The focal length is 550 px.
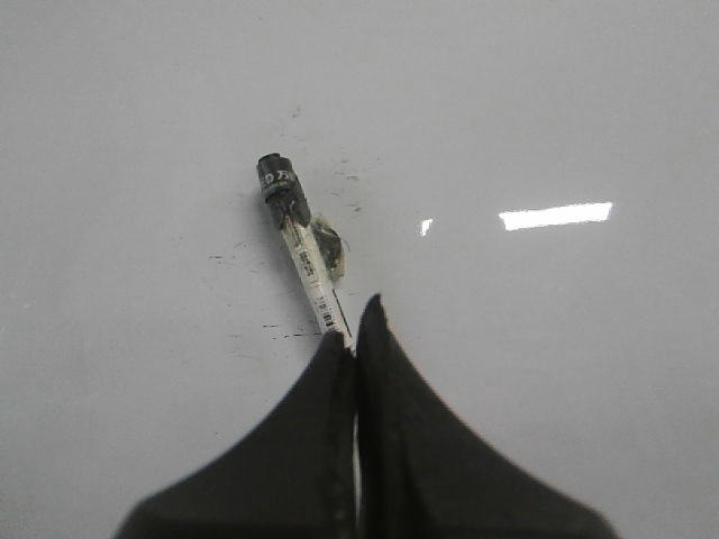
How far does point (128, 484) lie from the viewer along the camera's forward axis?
32.0cm

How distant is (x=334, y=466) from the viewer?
0.067 metres

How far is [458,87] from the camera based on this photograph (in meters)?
0.322

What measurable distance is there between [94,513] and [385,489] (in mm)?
317

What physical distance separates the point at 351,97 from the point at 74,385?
0.233m

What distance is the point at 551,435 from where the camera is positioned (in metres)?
0.311

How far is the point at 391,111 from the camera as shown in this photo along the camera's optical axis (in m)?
0.323

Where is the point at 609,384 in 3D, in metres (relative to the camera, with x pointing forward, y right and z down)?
(0.311, 0.139, 0.078)

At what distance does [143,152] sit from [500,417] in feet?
0.845

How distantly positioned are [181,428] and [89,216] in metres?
0.135

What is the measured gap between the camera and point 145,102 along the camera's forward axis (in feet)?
1.076

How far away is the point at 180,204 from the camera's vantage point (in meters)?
0.325

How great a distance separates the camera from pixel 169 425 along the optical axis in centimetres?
32.0

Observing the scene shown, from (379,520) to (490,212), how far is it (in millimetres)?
257

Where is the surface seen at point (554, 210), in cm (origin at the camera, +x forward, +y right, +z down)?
(31.6, 11.1, -1.9)

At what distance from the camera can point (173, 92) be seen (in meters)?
0.328

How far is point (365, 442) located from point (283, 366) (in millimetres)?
226

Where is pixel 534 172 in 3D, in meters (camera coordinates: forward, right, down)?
(0.318, 0.100, -0.042)
